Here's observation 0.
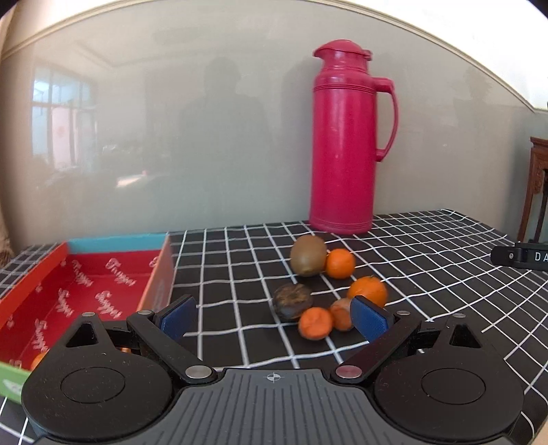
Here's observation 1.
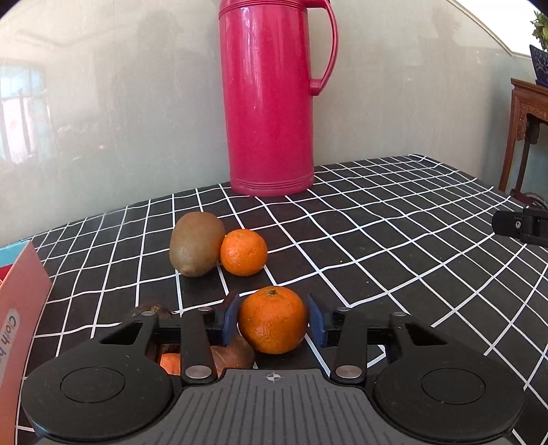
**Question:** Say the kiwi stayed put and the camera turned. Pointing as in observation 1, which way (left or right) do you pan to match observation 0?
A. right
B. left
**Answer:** B

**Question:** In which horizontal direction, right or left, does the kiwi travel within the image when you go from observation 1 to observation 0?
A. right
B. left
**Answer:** A

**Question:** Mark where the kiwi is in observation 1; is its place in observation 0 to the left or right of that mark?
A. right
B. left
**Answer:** A

